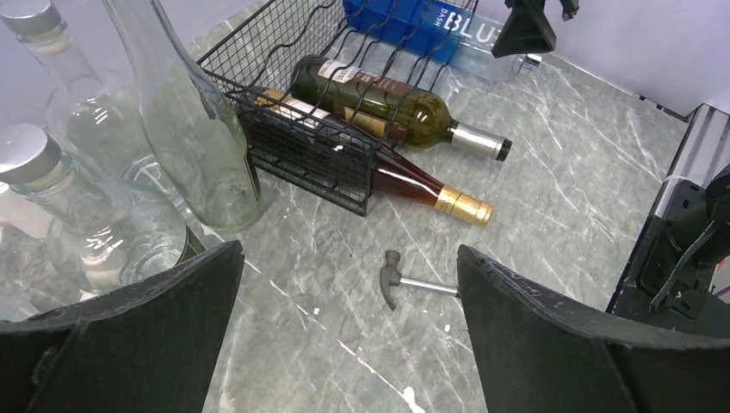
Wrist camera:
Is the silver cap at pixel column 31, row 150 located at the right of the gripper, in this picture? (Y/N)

N.

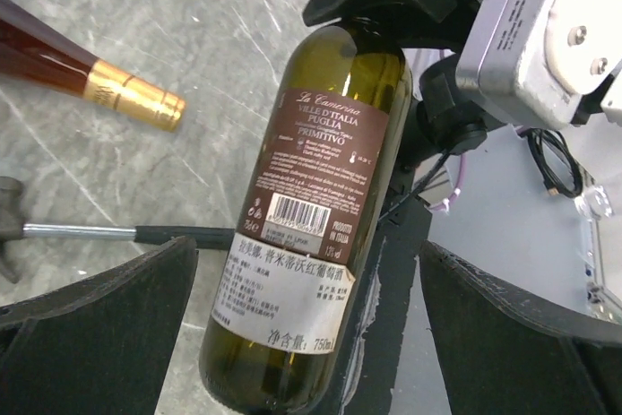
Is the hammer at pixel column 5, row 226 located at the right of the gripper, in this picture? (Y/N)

N.

